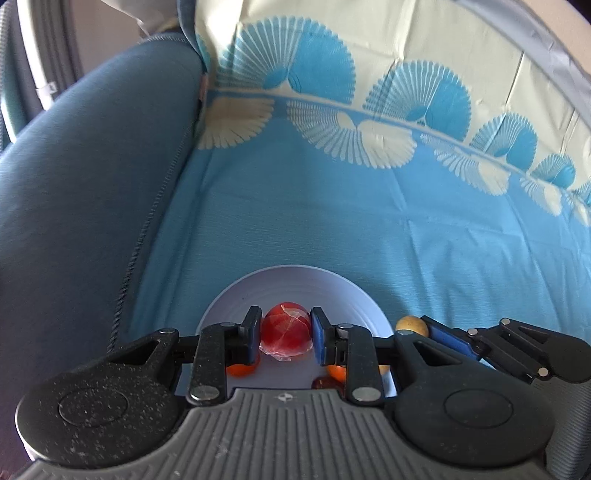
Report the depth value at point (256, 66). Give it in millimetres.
about 413 mm
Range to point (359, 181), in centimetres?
about 41.3 cm
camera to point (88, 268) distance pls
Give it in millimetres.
about 176 mm
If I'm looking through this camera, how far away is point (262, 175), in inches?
about 15.3 in
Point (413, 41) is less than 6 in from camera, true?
no
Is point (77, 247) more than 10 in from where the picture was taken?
no
